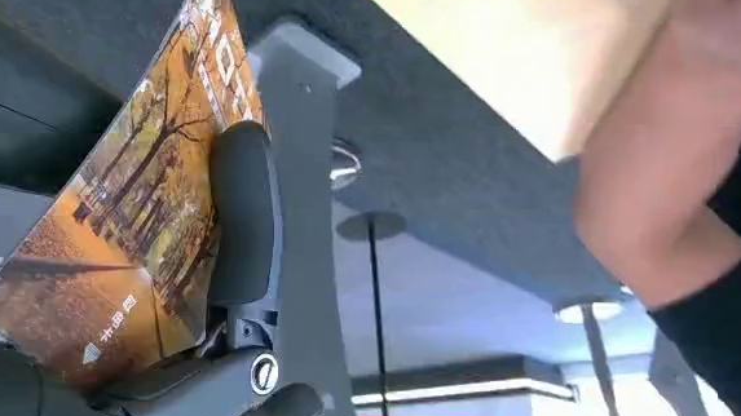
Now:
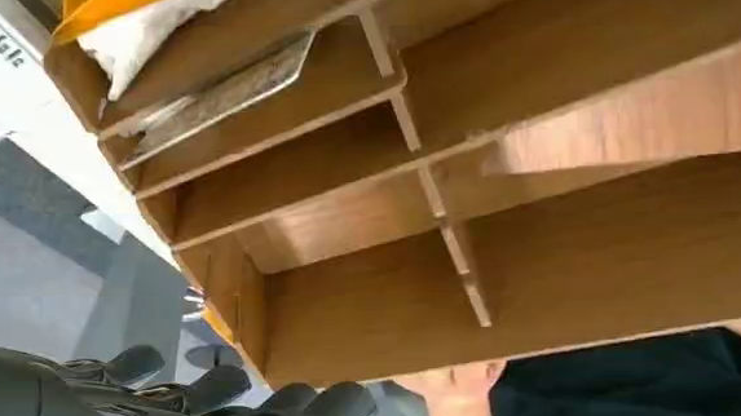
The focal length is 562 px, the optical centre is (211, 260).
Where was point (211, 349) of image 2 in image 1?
[364, 218]
